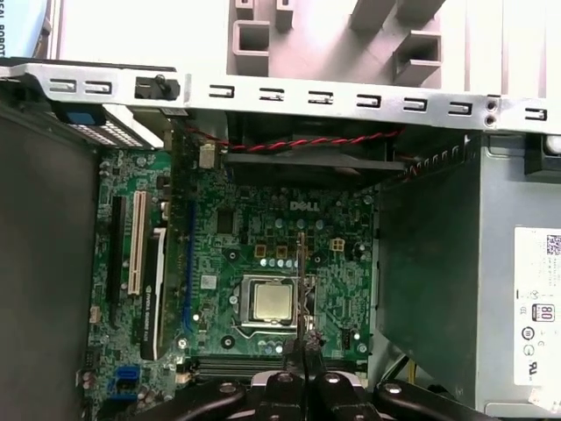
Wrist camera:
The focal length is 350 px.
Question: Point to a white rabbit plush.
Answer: The camera can't see the white rabbit plush from here.

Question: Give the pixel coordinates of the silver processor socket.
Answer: (270, 300)

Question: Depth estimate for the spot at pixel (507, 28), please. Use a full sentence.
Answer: The distance from the camera to the spot at pixel (507, 28) comes out to 34.4 centimeters.

